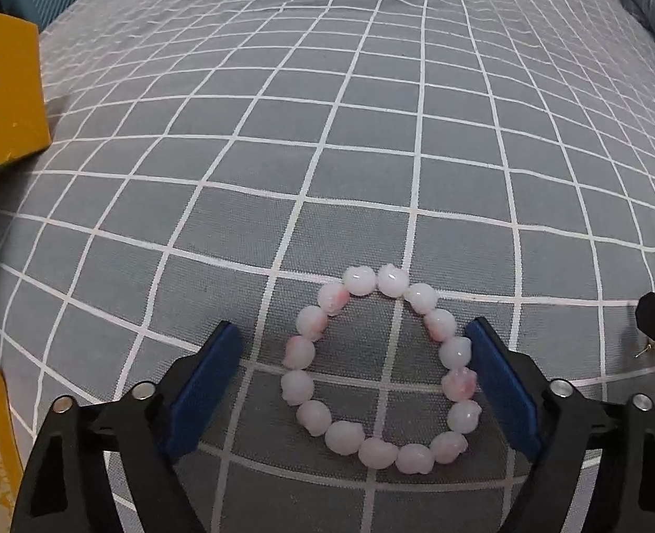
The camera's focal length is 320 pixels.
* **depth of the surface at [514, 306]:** 11.3 cm.
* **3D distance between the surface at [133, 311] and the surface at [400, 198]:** 12.7 cm.
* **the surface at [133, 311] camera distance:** 11.6 cm.
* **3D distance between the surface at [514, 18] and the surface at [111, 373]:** 51.4 cm.
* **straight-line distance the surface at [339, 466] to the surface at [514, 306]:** 9.0 cm.
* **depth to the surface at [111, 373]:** 10.4 cm.
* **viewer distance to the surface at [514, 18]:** 26.8 cm.
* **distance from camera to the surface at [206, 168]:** 15.0 cm.
